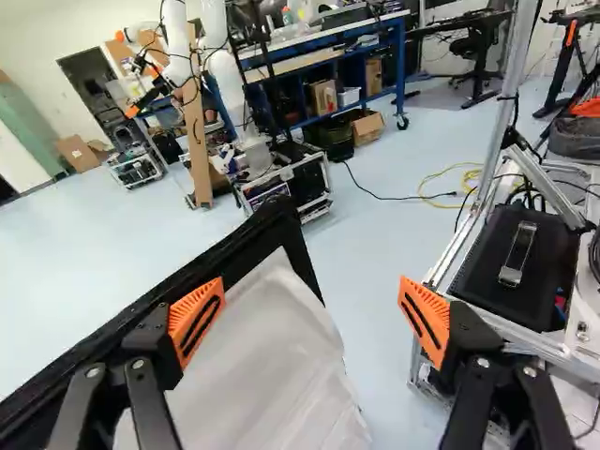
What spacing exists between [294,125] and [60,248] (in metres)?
2.61

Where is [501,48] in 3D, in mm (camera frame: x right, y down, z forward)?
(2756, -2691, 3090)

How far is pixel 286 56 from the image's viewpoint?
1.81 m

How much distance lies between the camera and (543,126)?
1.88 metres

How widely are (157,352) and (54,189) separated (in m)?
6.41

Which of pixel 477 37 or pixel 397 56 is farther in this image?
pixel 477 37

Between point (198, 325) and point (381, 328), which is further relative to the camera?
point (381, 328)

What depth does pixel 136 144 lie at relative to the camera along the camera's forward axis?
311.9 cm

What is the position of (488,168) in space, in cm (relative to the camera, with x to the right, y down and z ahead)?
(36.2, -13.5, 44.7)

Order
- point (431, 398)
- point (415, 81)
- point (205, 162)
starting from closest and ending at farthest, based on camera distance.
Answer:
point (431, 398), point (205, 162), point (415, 81)

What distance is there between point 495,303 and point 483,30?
11.652 ft

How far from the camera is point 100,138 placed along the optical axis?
519.8 centimetres

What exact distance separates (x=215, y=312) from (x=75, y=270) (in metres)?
2.42

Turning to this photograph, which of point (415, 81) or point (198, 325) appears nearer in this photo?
point (198, 325)

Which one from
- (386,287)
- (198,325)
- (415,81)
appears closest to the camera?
(198,325)

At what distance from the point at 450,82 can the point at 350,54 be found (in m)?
2.55

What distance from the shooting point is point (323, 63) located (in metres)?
1.94

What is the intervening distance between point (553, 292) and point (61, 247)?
3389 millimetres

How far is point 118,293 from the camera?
1420mm

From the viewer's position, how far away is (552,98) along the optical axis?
6.372 ft

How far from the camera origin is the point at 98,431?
0.282 ft

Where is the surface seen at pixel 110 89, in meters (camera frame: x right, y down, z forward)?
(-4.631, -3.384, 5.042)

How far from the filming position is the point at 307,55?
1.85 m
